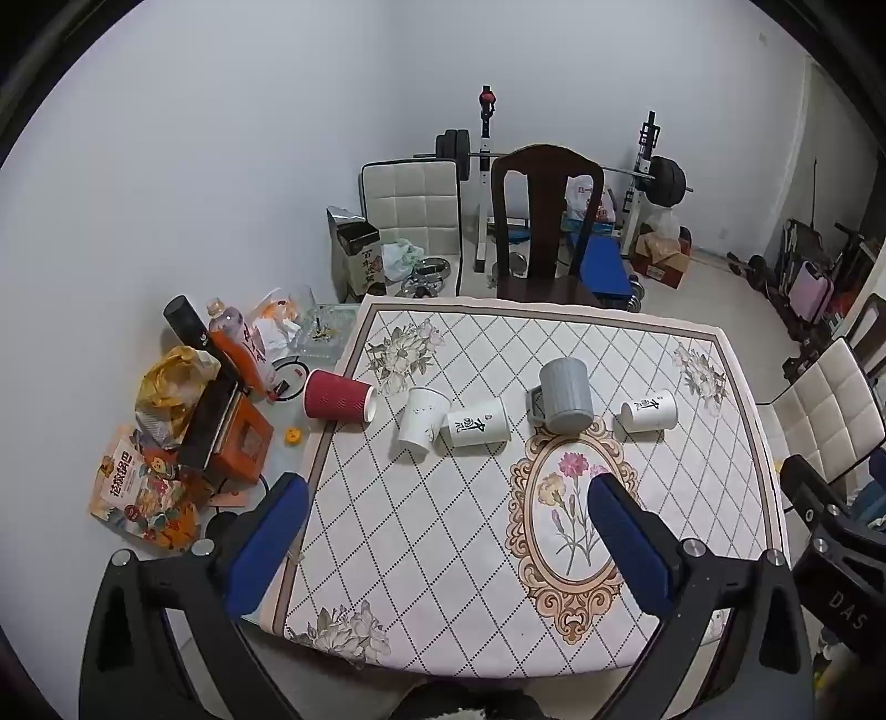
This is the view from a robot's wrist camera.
<question>Is the white paper cup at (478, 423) narrower than a width of 4 centimetres? Reply YES or NO.</question>
<answer>NO</answer>
<question>If the white paper cup were slid to the oval floral medallion, which way would it move in the image, down or up?</question>
<answer>down</answer>
